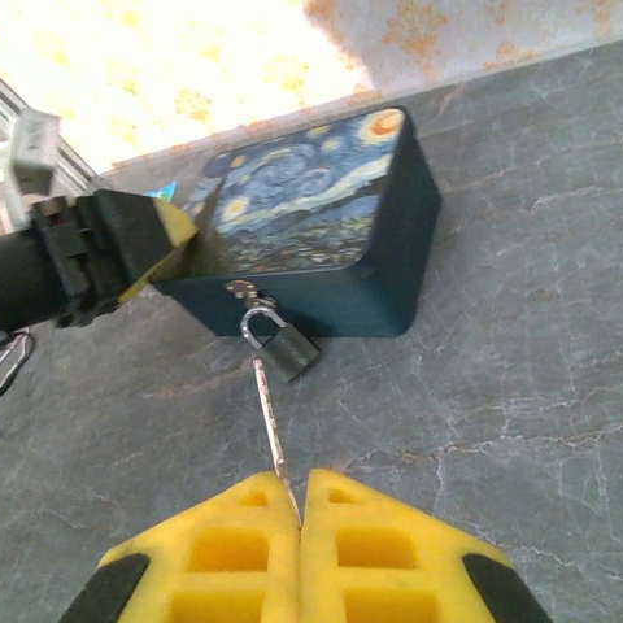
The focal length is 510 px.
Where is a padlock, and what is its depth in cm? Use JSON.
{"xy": [291, 353], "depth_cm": 32.1}
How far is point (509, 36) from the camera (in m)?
0.42
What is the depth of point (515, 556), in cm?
21.4
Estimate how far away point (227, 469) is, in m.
0.32
